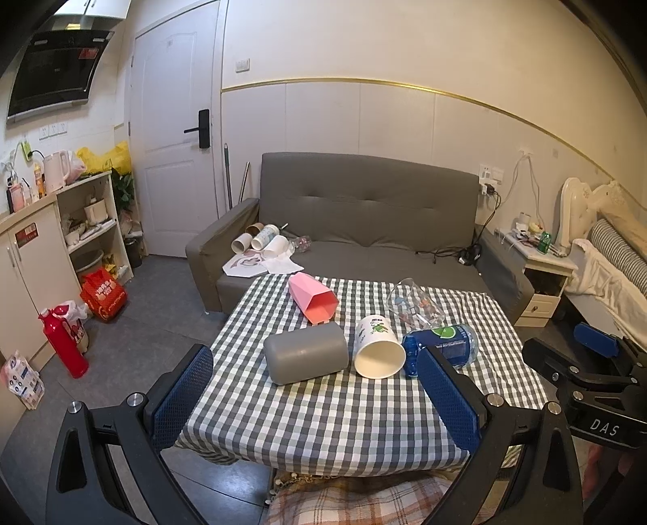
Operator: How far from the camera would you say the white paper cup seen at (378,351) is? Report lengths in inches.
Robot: 12.8 inches, roughly.
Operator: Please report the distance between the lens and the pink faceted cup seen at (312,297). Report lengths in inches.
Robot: Estimated at 16.8 inches.
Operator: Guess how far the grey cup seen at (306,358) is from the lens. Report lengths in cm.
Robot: Around 30.2 centimetres.
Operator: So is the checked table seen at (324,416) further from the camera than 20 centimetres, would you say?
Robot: Yes
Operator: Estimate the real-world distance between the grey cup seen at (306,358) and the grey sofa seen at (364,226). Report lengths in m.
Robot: I get 1.024 metres.
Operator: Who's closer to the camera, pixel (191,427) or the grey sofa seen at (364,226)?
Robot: That would be pixel (191,427).
